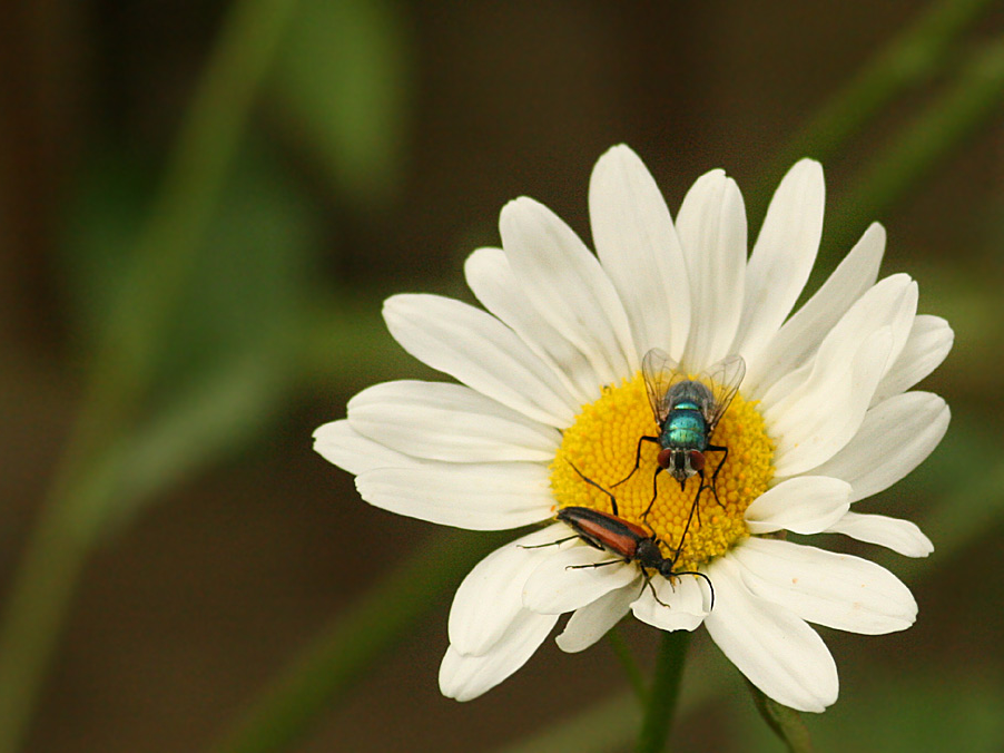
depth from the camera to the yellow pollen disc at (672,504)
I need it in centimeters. 11.5 cm
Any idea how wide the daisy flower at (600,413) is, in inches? 1.6 in
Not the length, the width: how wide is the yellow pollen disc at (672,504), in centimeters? 1.4 cm
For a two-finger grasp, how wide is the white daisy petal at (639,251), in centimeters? 0.5 cm
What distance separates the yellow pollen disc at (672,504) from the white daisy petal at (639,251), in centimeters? 1.7 cm
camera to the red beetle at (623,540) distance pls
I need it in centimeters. 11.0 cm
